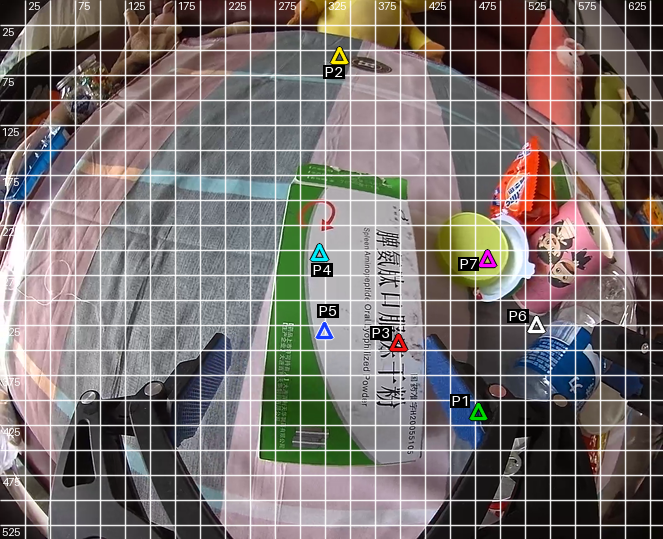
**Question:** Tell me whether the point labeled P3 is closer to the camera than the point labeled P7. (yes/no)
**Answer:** Yes.

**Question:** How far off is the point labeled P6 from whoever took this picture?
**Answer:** 164 mm.

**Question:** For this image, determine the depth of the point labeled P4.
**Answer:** 125 mm.

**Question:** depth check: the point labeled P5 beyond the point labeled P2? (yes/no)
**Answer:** No.

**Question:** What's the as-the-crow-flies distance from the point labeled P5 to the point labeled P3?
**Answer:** 34 mm.

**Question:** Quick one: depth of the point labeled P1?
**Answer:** 61 mm.

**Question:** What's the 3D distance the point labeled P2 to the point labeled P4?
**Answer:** 425 mm.

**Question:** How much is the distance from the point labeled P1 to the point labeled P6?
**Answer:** 172 mm.

